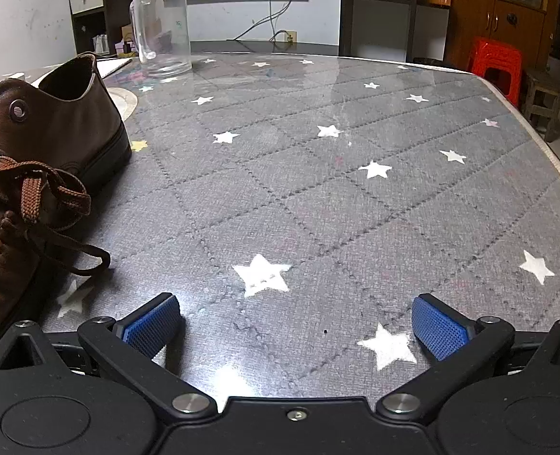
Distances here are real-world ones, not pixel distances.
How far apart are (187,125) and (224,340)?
0.216 meters

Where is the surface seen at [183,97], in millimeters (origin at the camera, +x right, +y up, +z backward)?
(-105, 137, -356)

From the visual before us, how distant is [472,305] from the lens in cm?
14.5

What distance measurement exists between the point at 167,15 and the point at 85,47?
7.940ft

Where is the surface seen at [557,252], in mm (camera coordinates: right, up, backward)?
(163, -17, -165)

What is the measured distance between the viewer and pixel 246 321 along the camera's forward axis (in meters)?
0.146

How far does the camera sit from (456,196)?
211 mm

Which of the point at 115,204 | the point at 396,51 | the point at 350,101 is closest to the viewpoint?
the point at 115,204

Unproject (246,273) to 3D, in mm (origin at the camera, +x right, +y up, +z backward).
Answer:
(-16, -21, -168)

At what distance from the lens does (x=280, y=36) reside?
2079 millimetres

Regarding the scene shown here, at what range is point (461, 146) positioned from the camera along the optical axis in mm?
263

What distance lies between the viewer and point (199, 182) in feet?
0.746

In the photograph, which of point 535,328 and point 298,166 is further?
point 298,166

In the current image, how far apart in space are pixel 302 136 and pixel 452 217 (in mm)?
134

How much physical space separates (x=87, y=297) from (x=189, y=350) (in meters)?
0.062

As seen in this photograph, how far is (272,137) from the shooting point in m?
0.274

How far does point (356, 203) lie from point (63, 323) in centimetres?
17.1

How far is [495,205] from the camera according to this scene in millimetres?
202

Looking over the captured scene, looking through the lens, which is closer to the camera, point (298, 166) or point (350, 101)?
point (298, 166)

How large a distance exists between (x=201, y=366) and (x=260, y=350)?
0.024 m

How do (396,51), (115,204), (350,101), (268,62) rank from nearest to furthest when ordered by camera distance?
1. (115,204)
2. (350,101)
3. (268,62)
4. (396,51)

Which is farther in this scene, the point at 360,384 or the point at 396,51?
the point at 396,51

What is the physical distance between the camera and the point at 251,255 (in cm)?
17.7
